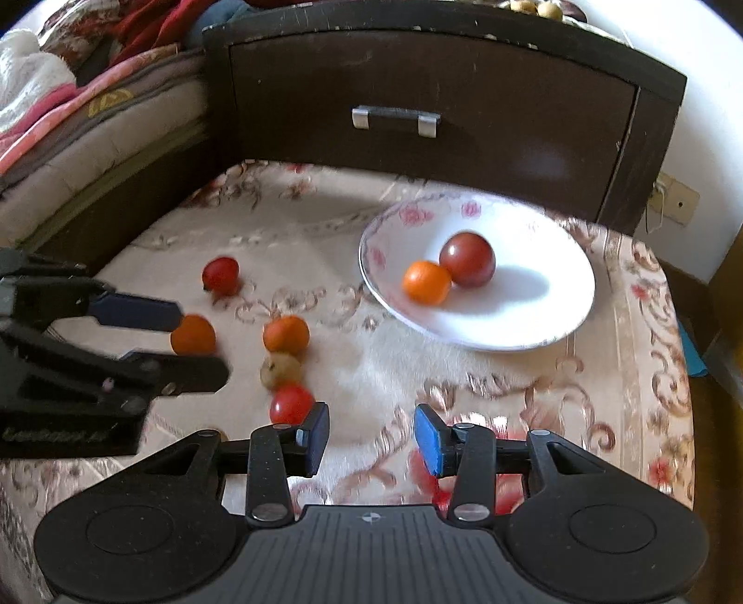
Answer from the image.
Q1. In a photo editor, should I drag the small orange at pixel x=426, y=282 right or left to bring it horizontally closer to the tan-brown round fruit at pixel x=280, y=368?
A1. left

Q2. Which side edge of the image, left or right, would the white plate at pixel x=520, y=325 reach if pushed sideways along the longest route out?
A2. left

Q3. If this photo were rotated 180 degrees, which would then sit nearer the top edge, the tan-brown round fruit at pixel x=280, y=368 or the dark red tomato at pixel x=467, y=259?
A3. the tan-brown round fruit

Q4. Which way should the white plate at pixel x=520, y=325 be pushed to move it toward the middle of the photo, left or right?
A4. left

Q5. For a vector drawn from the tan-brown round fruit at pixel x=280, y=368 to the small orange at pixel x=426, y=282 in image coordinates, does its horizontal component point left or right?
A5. right

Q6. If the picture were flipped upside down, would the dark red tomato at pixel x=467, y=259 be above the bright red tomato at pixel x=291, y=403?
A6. no

